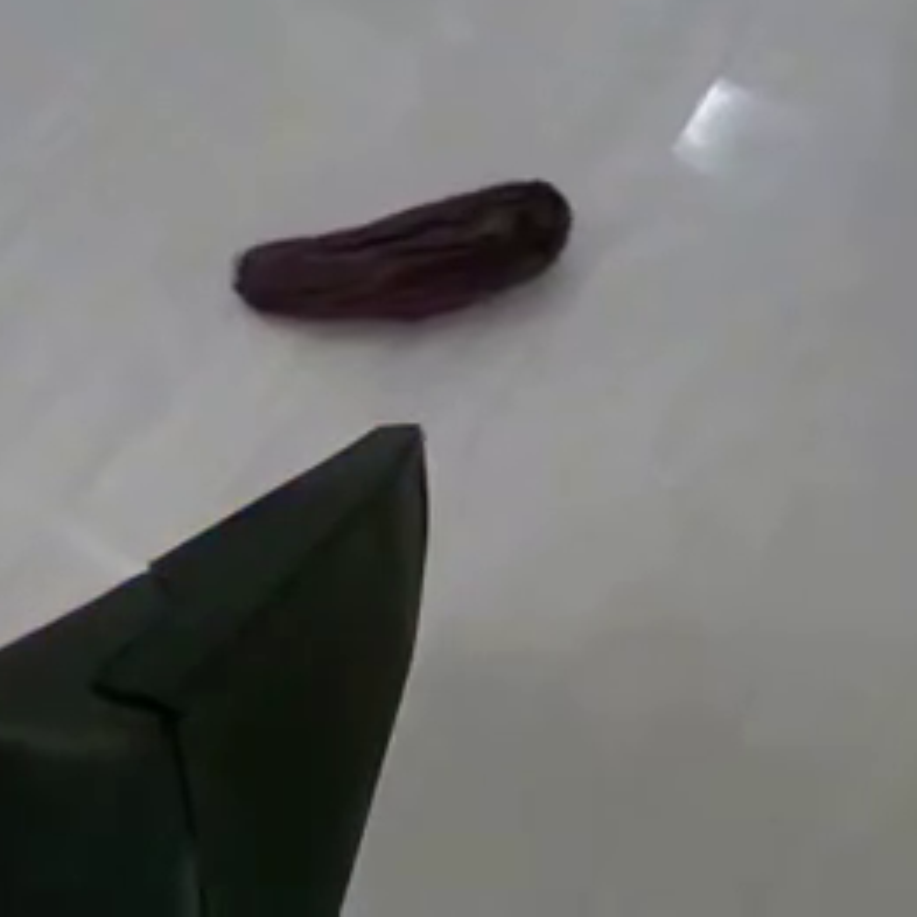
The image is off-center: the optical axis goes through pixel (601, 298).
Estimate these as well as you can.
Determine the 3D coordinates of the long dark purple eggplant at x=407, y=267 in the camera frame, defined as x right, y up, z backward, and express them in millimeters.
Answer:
[-33, 5, -192]
